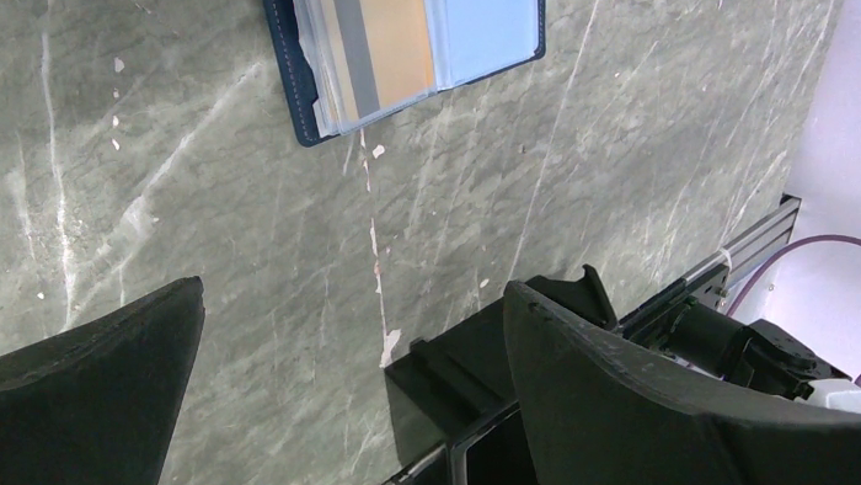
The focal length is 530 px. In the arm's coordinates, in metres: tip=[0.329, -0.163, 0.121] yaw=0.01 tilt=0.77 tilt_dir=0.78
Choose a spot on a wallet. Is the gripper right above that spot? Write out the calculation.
Wallet: at (405, 9)
Spot straight below the gripper: (216, 188)
Gap right in the image ~ 0.089 m
Gap up in the image ~ 0.075 m
Image right, in the arm's axes = (cos(yaw), sin(yaw)) = (cos(0.01), sin(0.01)) = (1.000, 0.010)
Image up, in the arm's axes = (-sin(yaw), cos(yaw)) = (-0.010, 1.000)
Move = gap right * image right + gap up * image up = 0.089 * (1.000, 0.010) + 0.075 * (-0.010, 1.000) = (0.088, 0.076) m
Target = tip + move = (0.329, -0.163) + (0.088, 0.076) = (0.417, -0.087) m
Length of the move = sqrt(0.088**2 + 0.076**2) = 0.116 m
Lined up (within 0.02 m)? 0.116 >= 0.02, so no
